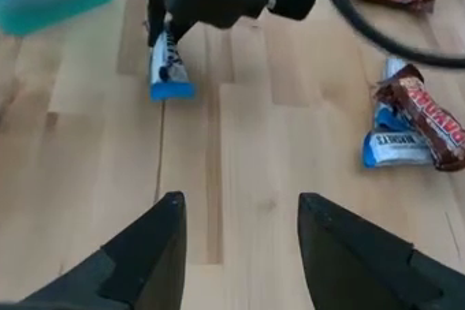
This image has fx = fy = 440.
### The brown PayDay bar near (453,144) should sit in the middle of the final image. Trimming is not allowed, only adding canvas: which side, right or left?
Right

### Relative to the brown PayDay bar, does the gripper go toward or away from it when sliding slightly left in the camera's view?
Away from

